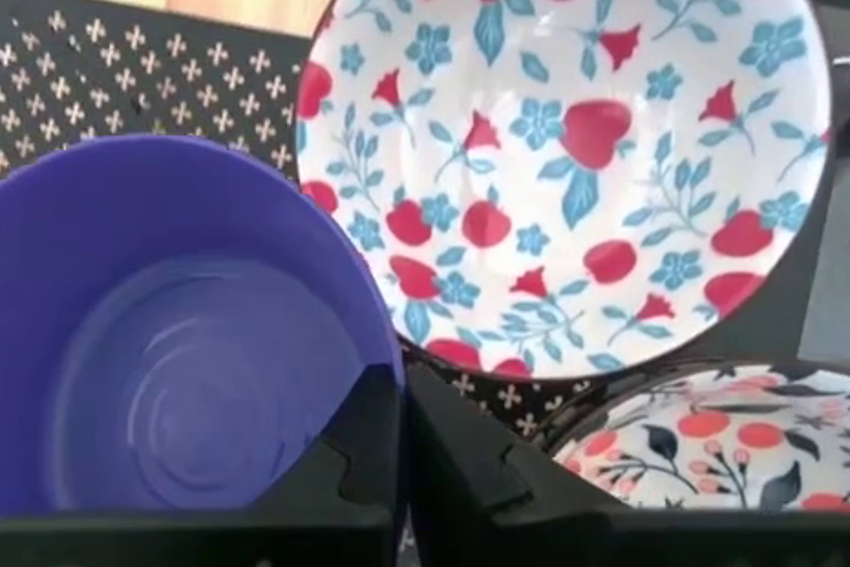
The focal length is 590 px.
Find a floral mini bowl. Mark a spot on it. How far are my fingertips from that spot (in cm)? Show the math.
Where the fingertips would meet: pixel (403, 398), depth ≈ 11.0 cm
Floral mini bowl: pixel (565, 108), depth ≈ 16.8 cm
Ahead = object depth − fingertip depth = 16.8 − 11.0 = 5.8 cm
Right of the fingertips ≈ 5.2 cm
Down from the fingertips ≈ -7.2 cm
Straight-line distance = √(ahead² + right² + down²) = √(5.8² + 5.2² + (-7.2)²) = 10.6 cm
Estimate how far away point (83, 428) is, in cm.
13.9
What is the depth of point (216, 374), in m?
0.14
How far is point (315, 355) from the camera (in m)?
0.14
